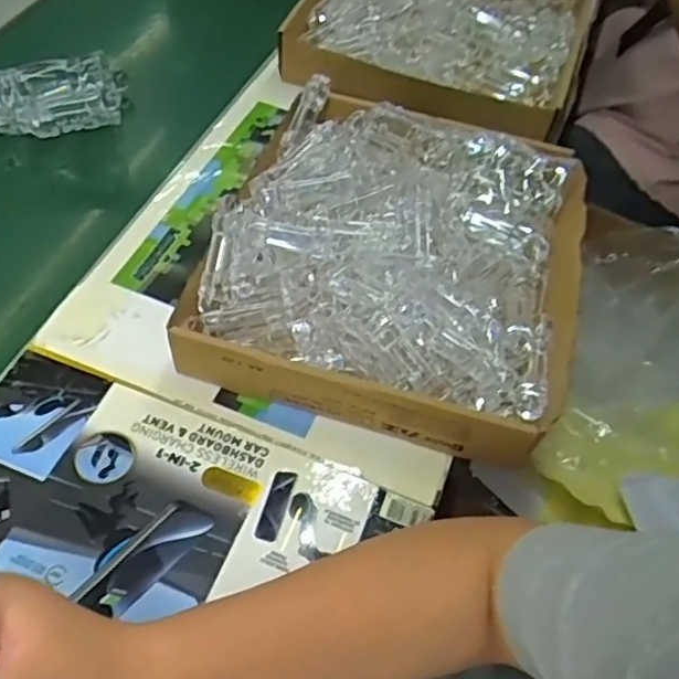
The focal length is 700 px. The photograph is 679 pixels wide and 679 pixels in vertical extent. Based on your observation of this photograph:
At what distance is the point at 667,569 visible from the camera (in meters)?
0.295

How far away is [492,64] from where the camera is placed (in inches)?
32.01

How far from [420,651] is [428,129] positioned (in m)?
0.411

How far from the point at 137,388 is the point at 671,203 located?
69.6 centimetres

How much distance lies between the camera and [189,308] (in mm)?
530

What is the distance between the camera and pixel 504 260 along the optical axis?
0.570 meters

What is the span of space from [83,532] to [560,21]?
77.6 centimetres

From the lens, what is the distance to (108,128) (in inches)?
28.34

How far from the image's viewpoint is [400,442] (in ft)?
1.679

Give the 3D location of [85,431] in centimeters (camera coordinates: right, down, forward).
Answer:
(-18.5, 6.7, 50.6)

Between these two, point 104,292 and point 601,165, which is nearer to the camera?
point 104,292

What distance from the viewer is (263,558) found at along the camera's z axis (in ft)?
1.510

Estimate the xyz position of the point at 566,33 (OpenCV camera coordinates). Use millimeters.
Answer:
(271, -365, 831)

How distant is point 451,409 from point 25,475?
0.296m

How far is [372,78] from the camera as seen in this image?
2.349ft

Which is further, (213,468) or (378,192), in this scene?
(378,192)

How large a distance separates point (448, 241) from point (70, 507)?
1.141ft

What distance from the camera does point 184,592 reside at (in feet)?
1.450

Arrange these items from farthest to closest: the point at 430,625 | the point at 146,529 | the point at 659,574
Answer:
the point at 146,529 → the point at 430,625 → the point at 659,574

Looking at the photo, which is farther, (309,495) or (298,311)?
(298,311)

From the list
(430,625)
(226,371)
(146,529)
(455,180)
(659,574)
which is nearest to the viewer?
(659,574)

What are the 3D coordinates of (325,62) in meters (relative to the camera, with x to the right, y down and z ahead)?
(-0.015, -0.290, 0.728)

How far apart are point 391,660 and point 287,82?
603 mm
